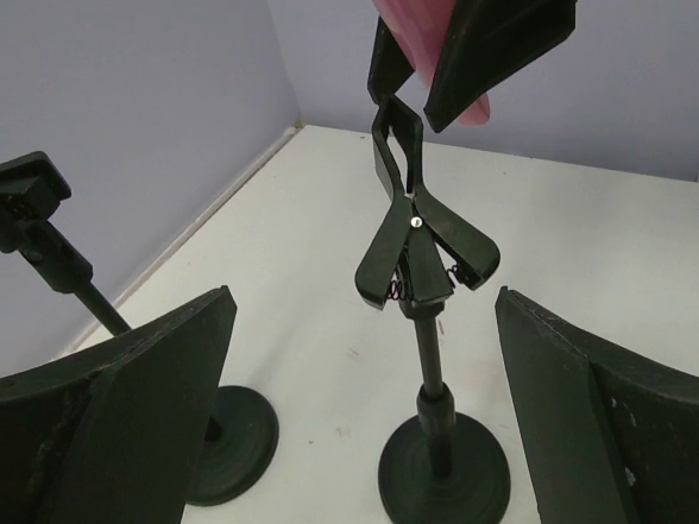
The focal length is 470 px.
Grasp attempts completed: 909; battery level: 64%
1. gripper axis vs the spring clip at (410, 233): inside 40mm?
Yes.
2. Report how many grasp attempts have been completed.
909 grasp attempts
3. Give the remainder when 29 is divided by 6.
The remainder is 5
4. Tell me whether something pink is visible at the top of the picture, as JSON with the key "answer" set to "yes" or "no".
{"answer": "yes"}
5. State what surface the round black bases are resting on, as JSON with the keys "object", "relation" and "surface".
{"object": "round black bases", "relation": "on", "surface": "white tabletop"}
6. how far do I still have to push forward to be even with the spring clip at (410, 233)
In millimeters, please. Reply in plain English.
The spring clip at (410, 233): 29mm.
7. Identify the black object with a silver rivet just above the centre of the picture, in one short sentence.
It is a black spring clamp mounted on a post.
